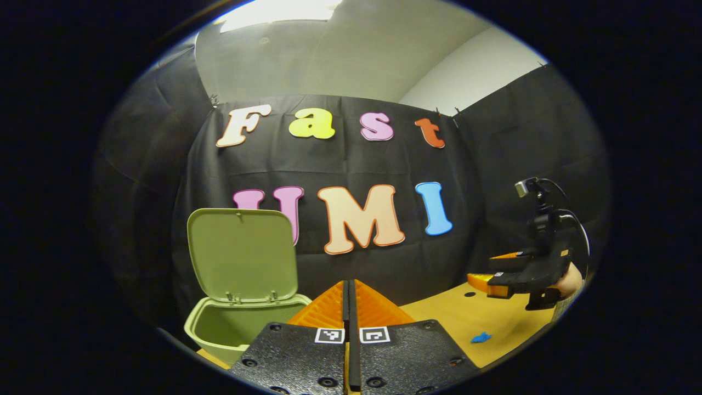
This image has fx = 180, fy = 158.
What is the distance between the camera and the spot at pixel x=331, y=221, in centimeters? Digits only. 65.1
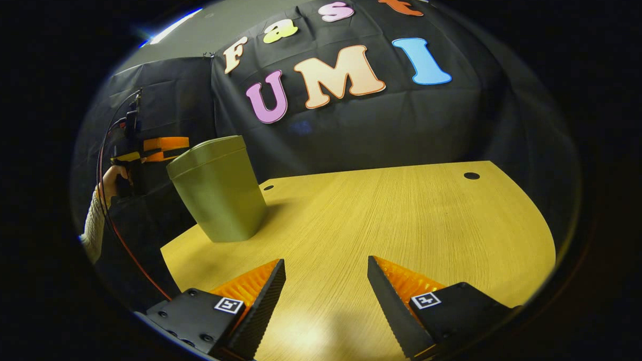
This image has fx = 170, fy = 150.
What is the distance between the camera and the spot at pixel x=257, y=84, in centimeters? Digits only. 71.4
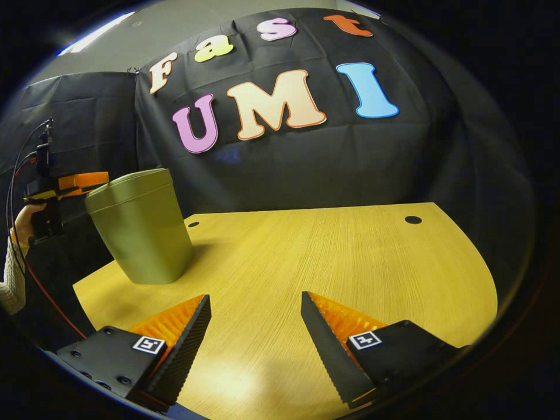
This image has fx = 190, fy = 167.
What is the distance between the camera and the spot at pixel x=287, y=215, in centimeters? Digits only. 64.4
